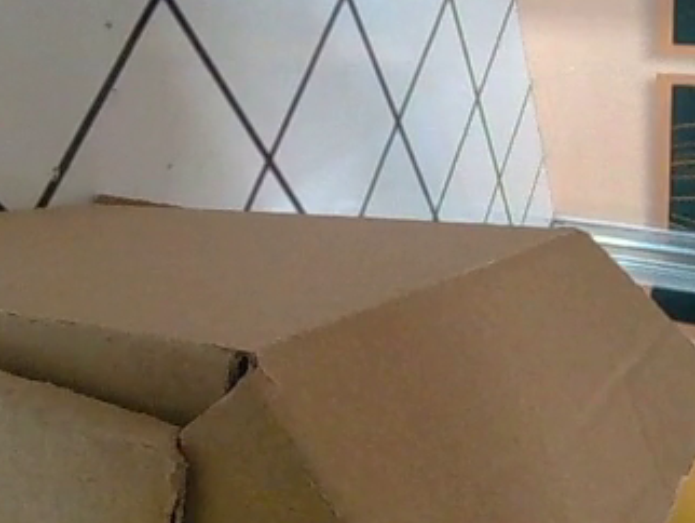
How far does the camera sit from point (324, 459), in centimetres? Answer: 7.8 centimetres.
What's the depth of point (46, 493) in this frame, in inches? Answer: 3.6 inches.
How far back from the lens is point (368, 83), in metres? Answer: 0.453 metres.
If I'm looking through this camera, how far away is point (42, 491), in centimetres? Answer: 9.1 centimetres.
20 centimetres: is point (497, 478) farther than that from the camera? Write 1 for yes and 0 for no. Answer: 0
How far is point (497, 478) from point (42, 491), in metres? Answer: 0.052 metres.
